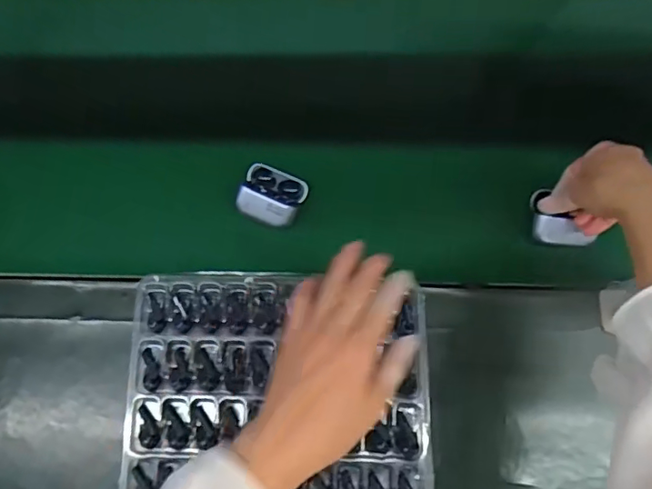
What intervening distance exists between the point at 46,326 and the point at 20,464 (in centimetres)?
12.5

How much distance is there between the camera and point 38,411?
18.33 inches

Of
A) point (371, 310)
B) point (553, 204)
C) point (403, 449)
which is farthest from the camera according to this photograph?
point (553, 204)

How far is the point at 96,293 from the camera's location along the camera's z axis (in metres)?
0.491

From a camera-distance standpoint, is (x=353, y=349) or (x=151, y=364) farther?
(x=151, y=364)

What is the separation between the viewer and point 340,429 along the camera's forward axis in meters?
0.332

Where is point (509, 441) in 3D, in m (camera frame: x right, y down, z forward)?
(0.168, 0.181, 0.500)

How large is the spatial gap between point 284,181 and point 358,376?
0.814 feet

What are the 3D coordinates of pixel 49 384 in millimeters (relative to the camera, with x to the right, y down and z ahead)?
(-257, 130, 473)

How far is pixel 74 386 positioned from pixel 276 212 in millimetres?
251

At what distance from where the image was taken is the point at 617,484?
0.303 m

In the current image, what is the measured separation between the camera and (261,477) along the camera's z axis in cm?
31.2

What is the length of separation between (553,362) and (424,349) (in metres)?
0.141

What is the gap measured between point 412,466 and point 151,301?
25.9 centimetres

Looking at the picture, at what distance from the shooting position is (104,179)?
2.842ft

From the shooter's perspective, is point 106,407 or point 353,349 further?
point 106,407

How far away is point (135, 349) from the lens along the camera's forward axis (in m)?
0.441

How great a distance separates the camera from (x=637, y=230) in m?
0.383

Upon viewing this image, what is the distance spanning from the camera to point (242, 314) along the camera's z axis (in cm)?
46.5

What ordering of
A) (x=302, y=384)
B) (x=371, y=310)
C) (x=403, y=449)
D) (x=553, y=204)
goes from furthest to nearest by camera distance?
(x=553, y=204) > (x=403, y=449) > (x=371, y=310) > (x=302, y=384)

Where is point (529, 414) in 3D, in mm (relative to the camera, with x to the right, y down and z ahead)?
(188, 158, 506)

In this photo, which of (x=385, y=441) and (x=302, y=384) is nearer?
(x=302, y=384)

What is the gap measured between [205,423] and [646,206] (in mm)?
370
